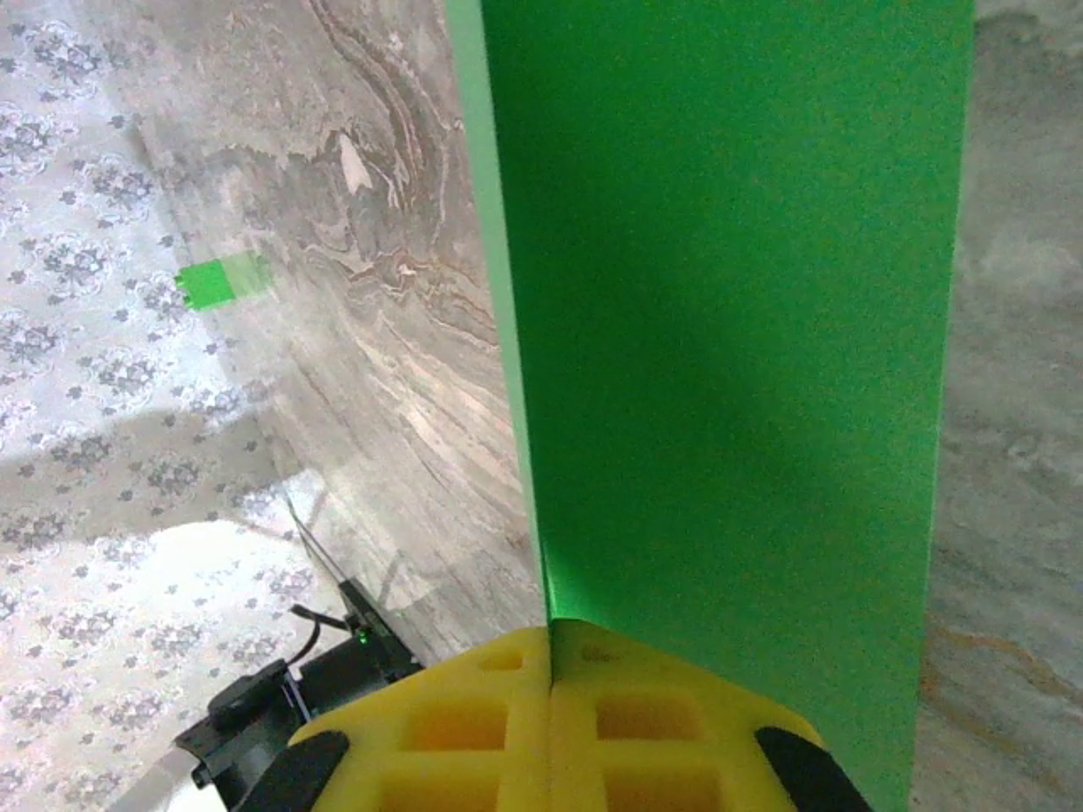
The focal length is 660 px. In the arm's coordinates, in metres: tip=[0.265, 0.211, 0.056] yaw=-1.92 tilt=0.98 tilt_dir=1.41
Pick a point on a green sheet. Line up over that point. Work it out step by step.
Green sheet: at (720, 229)
Going straight down, the gripper lands at: (664, 587)
Gap right in the image ~ -0.006 m (measured parallel to the ground, though from here the point appears right of the landing spot)
Gap up in the image ~ 0.054 m
Image right, in the arm's axes = (cos(yaw), sin(yaw)) = (cos(-1.92), sin(-1.92)) = (-0.342, -0.940)
Image up, in the arm's axes = (-sin(yaw), cos(yaw)) = (0.940, -0.342)
Move = gap right * image right + gap up * image up = -0.006 * (-0.342, -0.940) + 0.054 * (0.940, -0.342) = (0.053, -0.013) m
Goal = tip + move = (0.265, 0.211) + (0.053, -0.013) = (0.318, 0.198) m
Length of the move = sqrt(0.053**2 + (-0.013)**2) = 0.055 m
Lined up before the move (within 0.02 m)? 0.055 >= 0.02, so no
